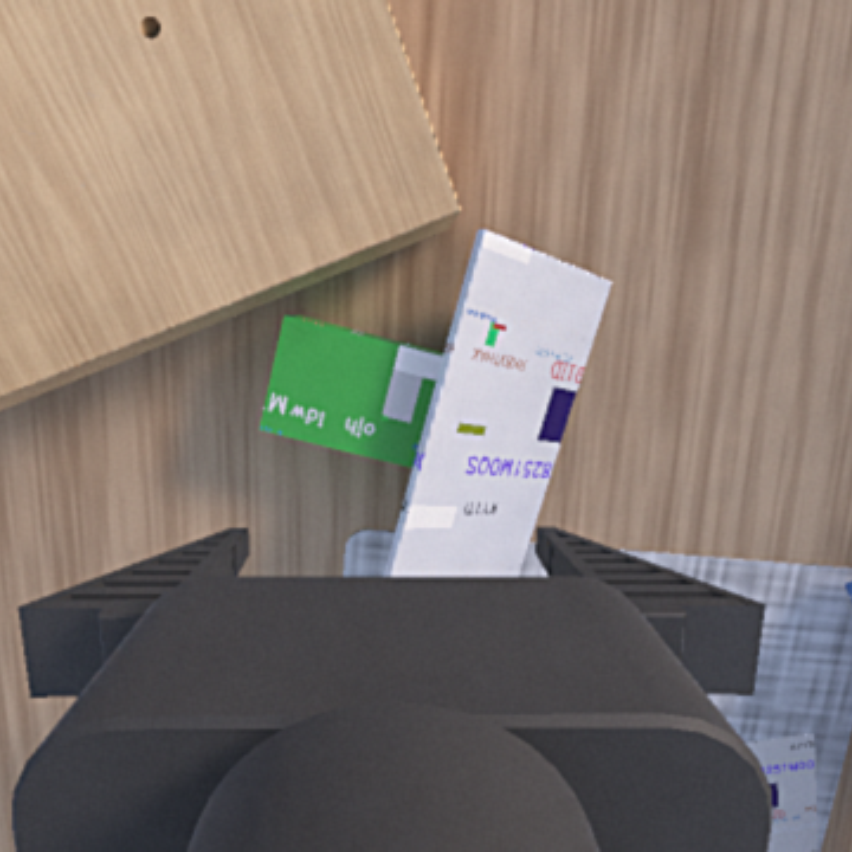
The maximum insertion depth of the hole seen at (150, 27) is 0.3 in.
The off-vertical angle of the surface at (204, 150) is 90°.
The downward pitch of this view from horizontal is 79°.
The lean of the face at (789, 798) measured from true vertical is 90°.
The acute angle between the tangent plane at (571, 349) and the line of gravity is 55°.
